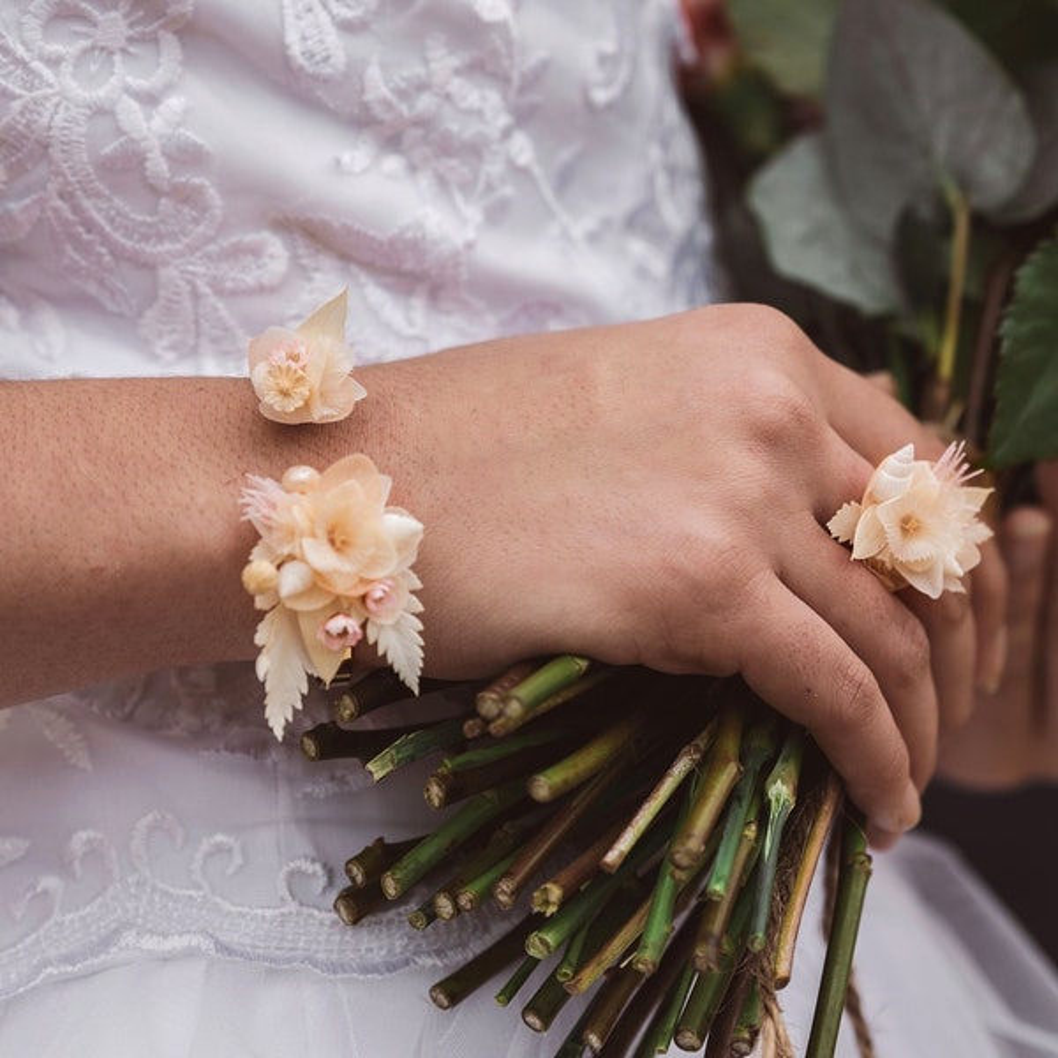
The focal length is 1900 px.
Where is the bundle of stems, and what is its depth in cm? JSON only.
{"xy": [616, 852], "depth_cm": 39.2}
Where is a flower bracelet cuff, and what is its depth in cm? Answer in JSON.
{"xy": [323, 529], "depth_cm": 39.2}
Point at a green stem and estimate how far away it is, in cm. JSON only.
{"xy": [841, 938], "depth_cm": 42.1}
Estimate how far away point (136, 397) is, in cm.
41.1
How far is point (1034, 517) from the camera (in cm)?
54.6
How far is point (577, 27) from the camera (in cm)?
49.7
